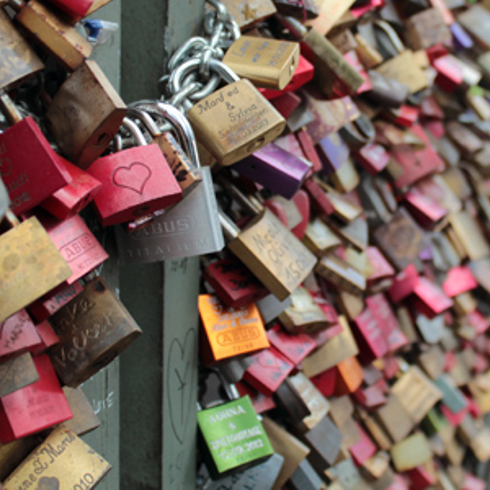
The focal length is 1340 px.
Input: Give me the range from the camera to the green padlock at pixel (232, 435).
(A) 786 millimeters
(B) 1286 millimeters
Output: (A) 786 millimeters
Input: Camera-to-point at (172, 43) range?
(A) 1341 millimeters
(B) 731 millimeters
(C) 399 millimeters
Output: (B) 731 millimeters
Input: distance from camera to the silver padlock at pixel (183, 216)?
(A) 420 millimeters
(B) 1793 millimeters
(C) 682 millimeters
(D) 1106 millimeters
Output: (C) 682 millimeters
